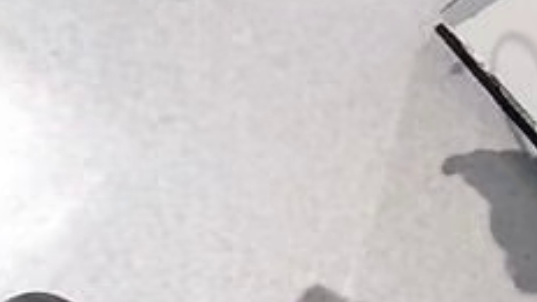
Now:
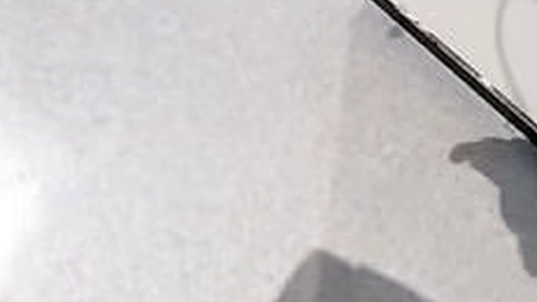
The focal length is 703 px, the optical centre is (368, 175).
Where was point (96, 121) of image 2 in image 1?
[164, 120]
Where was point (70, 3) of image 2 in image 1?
[154, 2]
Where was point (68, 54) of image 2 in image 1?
[146, 51]
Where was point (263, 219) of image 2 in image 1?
[309, 235]
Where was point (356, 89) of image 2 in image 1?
[414, 120]
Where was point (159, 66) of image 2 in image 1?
[230, 73]
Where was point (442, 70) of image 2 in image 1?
[500, 113]
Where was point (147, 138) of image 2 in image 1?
[210, 142]
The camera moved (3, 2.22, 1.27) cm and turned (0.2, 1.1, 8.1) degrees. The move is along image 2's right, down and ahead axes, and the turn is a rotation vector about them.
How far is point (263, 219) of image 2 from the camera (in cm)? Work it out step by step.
In image 1: (309, 235)
Lens distortion: small
With the camera's turn undone = (309, 235) rotated by (-0.2, -1.1, -8.1) degrees = (305, 246)
Parallax in x = 305 - 263 = 42 px
Pixels from centre = 305 - 368 = -63 px
Depth = (focal length × move right - pixels from centre × move ahead) / parallax = (703 × 3 - (-63) × 1.27) / 42 = (2109 - (-80.01)) / 42 = 2189.01 / 42 = 52.1 cm
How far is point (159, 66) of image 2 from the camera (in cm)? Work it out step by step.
In image 1: (230, 73)
Lens distortion: small
With the camera's turn undone = (230, 73) rotated by (-0.2, -1.1, -8.1) degrees = (203, 97)
Parallax in x = 203 - 159 = 44 px
Pixels from centre = 203 - 368 = -165 px
Depth = (focal length × move right - pixels from centre × move ahead) / parallax = (703 × 3 - (-165) × 1.27) / 44 = (2109 - (-209.55)) / 44 = 2318.55 / 44 = 52.7 cm
